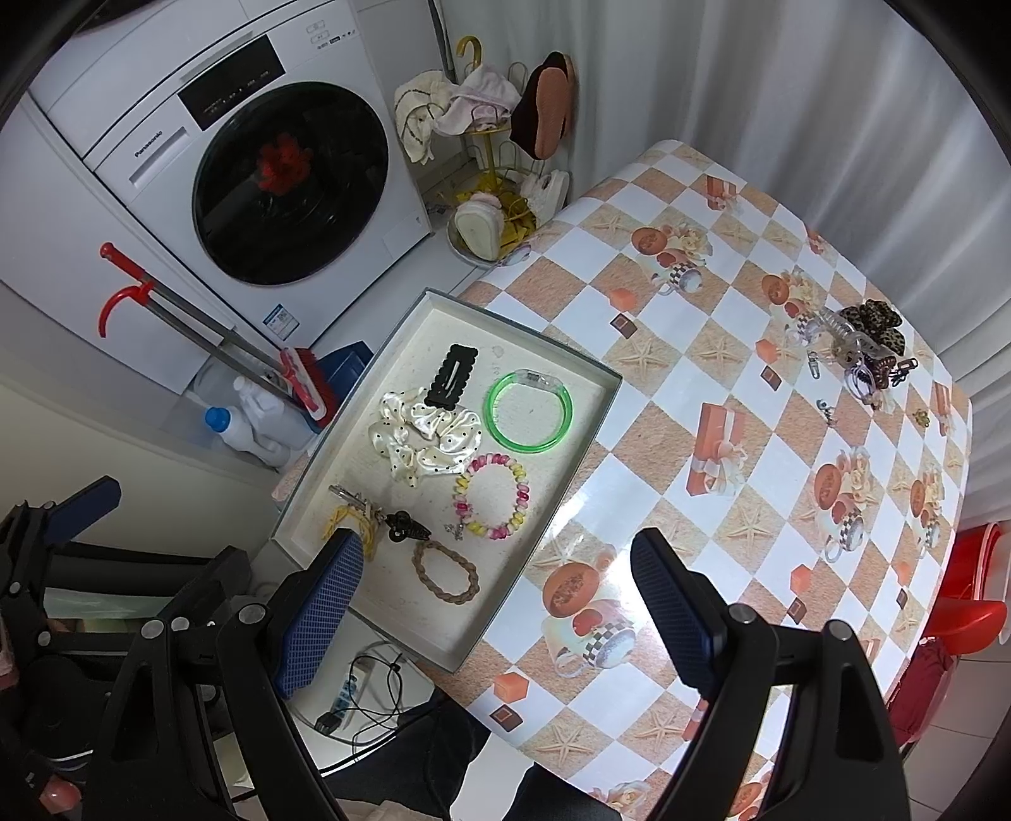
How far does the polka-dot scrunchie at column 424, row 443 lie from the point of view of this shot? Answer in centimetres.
34.0 centimetres.
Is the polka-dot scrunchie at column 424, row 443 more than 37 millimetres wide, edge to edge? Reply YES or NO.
YES.
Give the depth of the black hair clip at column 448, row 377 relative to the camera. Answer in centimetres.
35.3 centimetres.
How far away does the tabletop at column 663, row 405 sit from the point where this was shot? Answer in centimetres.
34.9 centimetres.
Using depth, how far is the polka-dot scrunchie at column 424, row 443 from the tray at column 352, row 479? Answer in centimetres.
8.3 centimetres.
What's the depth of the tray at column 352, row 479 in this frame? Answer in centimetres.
35.4 centimetres.
